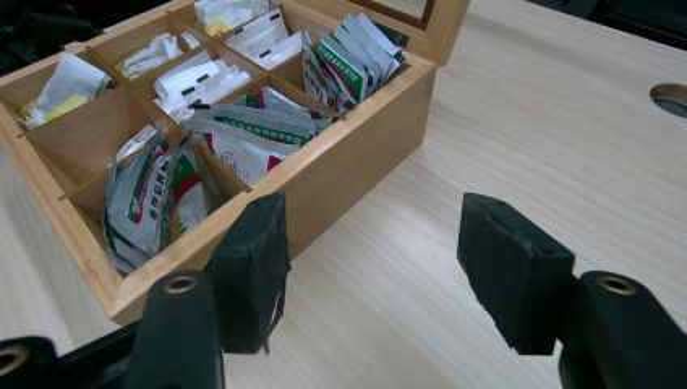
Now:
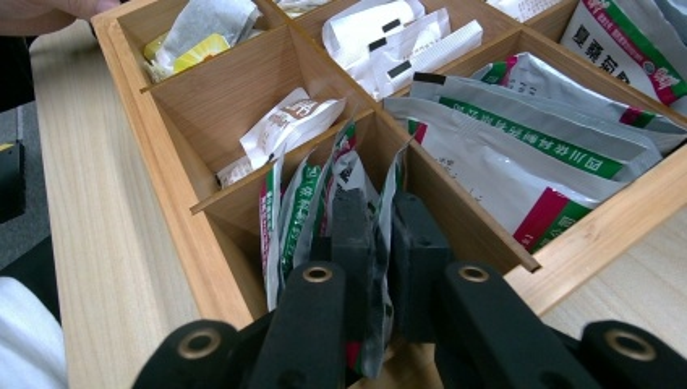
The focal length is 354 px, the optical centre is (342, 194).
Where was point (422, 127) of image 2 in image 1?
[210, 135]
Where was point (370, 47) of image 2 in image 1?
[183, 93]
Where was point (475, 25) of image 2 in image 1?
[244, 74]
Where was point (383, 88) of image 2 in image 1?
[186, 116]
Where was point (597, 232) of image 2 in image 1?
[281, 170]
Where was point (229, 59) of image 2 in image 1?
[86, 110]
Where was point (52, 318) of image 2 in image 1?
out of view
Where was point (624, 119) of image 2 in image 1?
[312, 116]
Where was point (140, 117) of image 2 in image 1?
[18, 153]
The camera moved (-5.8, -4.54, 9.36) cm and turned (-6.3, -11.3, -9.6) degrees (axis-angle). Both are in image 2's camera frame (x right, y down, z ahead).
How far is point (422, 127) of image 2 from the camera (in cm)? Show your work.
Same point in image 1: (210, 135)
Lens distortion: small
Corrected for the turn = (210, 135) rotated by (6.3, 11.3, 9.6) degrees = (297, 83)
Shift in x = 297 - 422 = -125 px
Pixels from centre = 297 - 342 = -45 px
Depth = (focal length × move right - pixels from centre × move ahead) / shift = (354 × (-5.8) - (-45) × 9.36) / (-125) = (-2053.2 - (-421.2)) / (-125) = -1632 / (-125) = 13.1 cm
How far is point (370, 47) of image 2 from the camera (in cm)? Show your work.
Same point in image 1: (183, 93)
Lens distortion: small
Corrected for the turn = (183, 93) rotated by (6.3, 11.3, 9.6) degrees = (277, 38)
Shift in x = 277 - 370 = -93 px
Pixels from centre = 277 - 342 = -65 px
Depth = (focal length × move right - pixels from centre × move ahead) / shift = (354 × (-5.8) - (-65) × 9.36) / (-93) = (-2053.2 - (-608.4)) / (-93) = -1444.8 / (-93) = 15.5 cm
